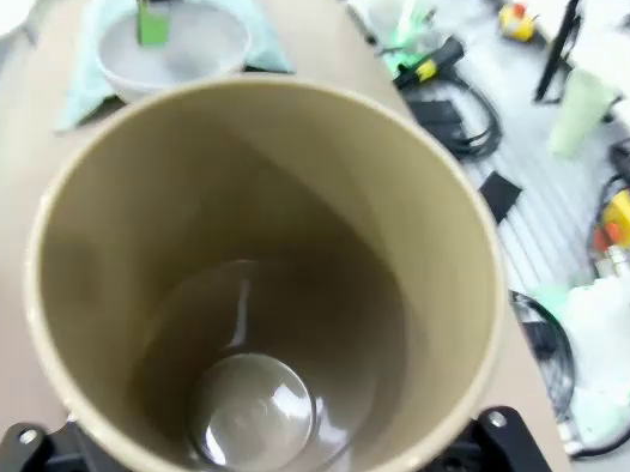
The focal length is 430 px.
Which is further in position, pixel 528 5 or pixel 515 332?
pixel 528 5

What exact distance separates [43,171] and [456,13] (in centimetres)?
98.0

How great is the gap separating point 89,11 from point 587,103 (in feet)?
3.158

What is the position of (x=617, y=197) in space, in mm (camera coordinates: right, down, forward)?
(489, -61, 582)

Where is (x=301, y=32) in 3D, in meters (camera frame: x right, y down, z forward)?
(-0.019, -0.334, 0.663)

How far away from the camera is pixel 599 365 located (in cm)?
45.2

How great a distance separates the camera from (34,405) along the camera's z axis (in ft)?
1.174

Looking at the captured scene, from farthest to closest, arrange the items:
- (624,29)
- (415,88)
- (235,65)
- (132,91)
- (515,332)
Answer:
(624,29), (415,88), (515,332), (235,65), (132,91)

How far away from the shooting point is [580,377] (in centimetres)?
47.7

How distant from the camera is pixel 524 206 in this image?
66.0cm

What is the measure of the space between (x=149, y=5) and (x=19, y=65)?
8.877ft

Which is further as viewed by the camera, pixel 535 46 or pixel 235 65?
pixel 535 46

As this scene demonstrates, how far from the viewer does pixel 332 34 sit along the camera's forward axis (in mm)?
659

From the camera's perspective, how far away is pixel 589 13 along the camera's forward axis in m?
0.925

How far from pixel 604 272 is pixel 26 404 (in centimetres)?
75.2

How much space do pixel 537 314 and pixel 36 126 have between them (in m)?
0.784

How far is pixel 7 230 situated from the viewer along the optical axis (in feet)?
1.526

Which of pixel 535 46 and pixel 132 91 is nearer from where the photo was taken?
pixel 132 91

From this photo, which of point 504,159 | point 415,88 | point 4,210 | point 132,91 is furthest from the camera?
point 415,88

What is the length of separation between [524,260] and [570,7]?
1.326 ft

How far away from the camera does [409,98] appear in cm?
77.8

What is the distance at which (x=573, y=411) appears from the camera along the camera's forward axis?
1.529 feet

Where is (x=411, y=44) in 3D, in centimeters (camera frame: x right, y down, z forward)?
(21.6, -41.7, 87.7)
